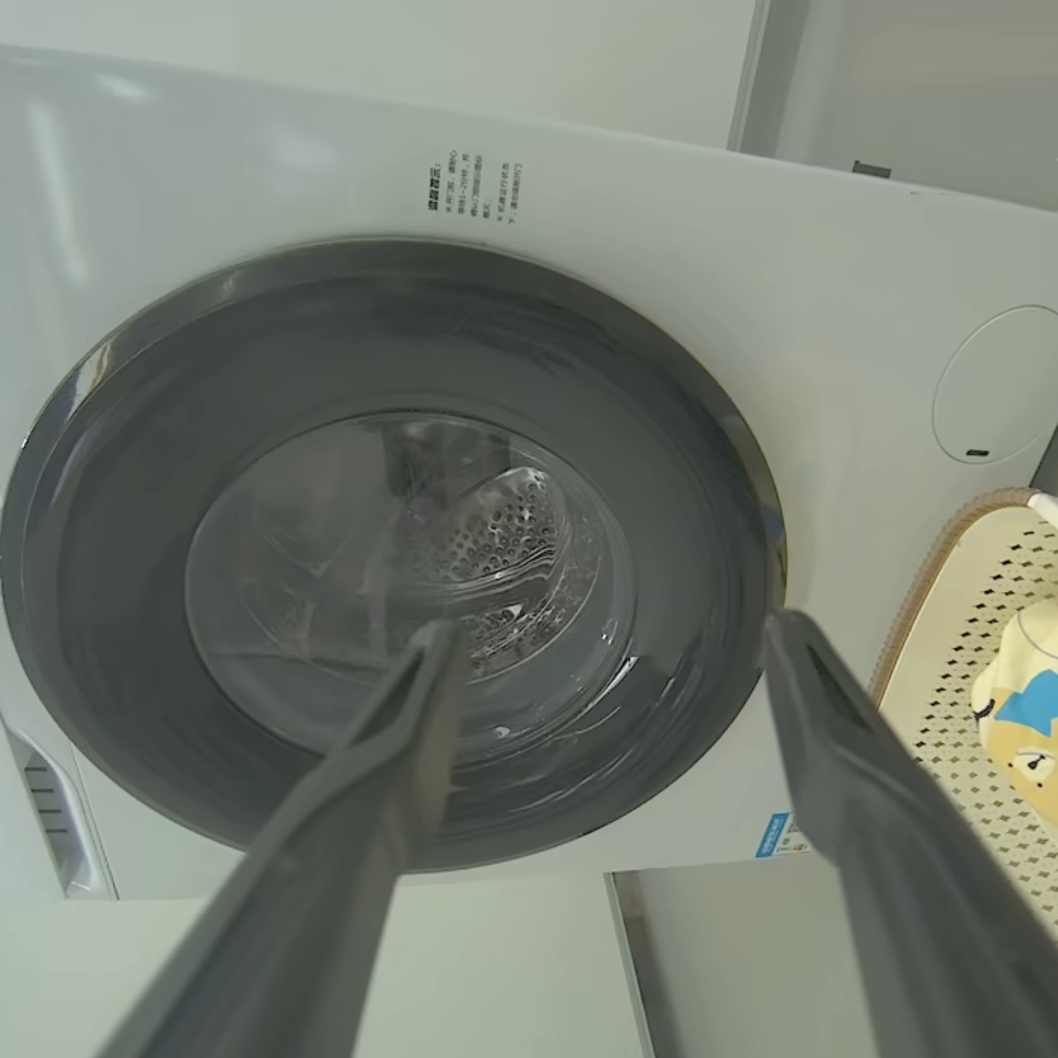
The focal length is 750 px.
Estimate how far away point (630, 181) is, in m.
0.40
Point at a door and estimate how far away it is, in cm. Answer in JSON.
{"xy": [110, 529], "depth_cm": 42.8}
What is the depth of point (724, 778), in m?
0.66
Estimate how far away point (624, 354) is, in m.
0.40
